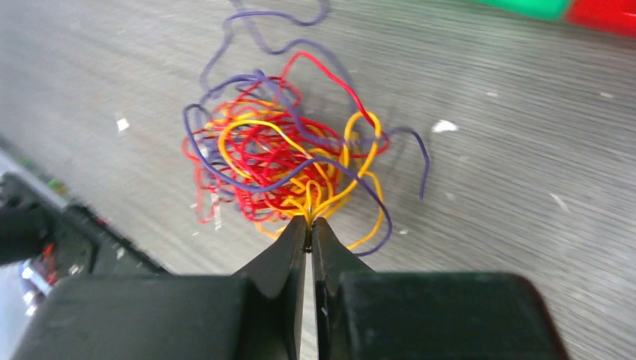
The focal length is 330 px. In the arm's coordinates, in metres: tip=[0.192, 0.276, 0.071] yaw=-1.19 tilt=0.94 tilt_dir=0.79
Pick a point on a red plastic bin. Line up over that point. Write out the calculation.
Red plastic bin: at (606, 15)
Spot straight below the gripper: (354, 210)
Gap right in the picture ≈ 0.110 m
Gap up in the picture ≈ 0.080 m
Picture right, in the arm's axes = (cos(yaw), sin(yaw)) = (cos(-1.19), sin(-1.19)) = (0.372, -0.928)
Picture up, in the arm's axes = (-sin(yaw), cos(yaw)) = (0.928, 0.372)
Move = gap right · picture right + gap up · picture up = 0.110 · (0.372, -0.928) + 0.080 · (0.928, 0.372) = (0.115, -0.072) m
Goal = tip + move = (0.192, 0.276) + (0.115, -0.072) = (0.307, 0.204) m
Distance to move = √(0.115² + (-0.072)²) = 0.136 m
Already lined up (within 0.02 m)? 0.136 ≥ 0.02, so no
